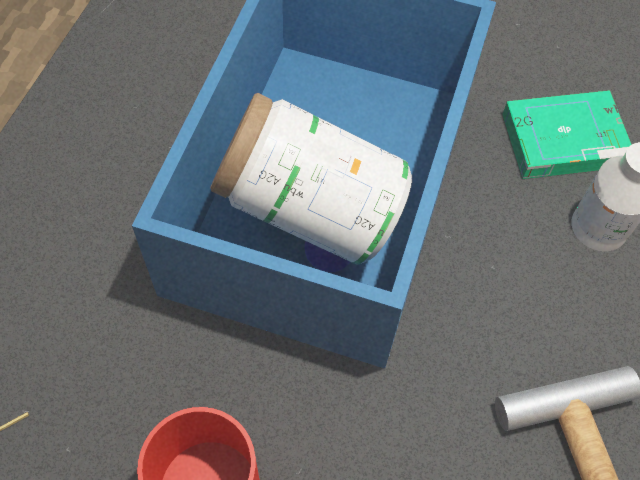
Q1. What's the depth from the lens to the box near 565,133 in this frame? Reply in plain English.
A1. 74.9 cm, roughly.

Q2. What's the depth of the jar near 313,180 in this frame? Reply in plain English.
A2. 57.0 cm, roughly.

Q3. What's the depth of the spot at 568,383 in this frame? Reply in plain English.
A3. 63.3 cm, roughly.

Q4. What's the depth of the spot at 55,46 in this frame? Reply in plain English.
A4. 159.8 cm, roughly.

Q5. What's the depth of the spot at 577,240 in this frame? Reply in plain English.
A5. 72.0 cm, roughly.

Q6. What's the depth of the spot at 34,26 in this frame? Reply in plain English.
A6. 162.1 cm, roughly.

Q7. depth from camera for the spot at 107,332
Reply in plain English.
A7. Roughly 66.8 cm.

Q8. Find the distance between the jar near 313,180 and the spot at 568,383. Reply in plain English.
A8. 25.8 cm or so.

